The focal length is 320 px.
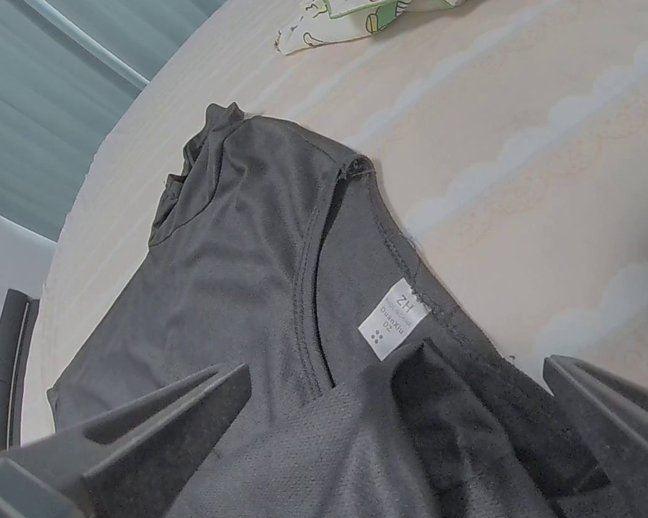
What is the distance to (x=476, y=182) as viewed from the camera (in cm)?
13.2

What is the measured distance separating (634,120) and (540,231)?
67 mm

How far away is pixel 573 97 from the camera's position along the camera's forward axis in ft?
0.355

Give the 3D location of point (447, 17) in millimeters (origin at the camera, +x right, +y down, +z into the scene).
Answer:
(83, -170, 178)

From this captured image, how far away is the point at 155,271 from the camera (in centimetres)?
31.2

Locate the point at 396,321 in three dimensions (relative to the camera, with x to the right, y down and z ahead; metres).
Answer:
(0.030, 0.027, 0.135)

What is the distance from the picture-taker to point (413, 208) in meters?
0.149

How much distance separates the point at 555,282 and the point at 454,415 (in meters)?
0.060

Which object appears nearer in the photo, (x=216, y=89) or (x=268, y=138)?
(x=268, y=138)

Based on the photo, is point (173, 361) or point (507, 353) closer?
point (507, 353)

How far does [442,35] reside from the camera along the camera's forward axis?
17.4 cm

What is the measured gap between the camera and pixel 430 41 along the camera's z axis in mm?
180

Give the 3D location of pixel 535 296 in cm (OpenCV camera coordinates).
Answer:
(7.6, 1.6, 10.3)

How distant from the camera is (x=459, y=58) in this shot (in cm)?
15.9

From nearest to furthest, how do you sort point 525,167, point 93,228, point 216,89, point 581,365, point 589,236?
point 581,365, point 589,236, point 525,167, point 216,89, point 93,228

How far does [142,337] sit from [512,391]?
0.302 meters

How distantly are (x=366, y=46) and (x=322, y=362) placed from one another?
23.3 cm

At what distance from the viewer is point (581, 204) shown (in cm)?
9.8

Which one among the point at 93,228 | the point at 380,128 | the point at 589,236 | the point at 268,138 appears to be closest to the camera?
the point at 589,236

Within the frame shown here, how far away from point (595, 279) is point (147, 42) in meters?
1.761

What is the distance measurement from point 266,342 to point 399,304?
82mm

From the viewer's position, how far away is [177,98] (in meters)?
0.585

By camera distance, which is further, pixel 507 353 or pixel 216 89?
pixel 216 89
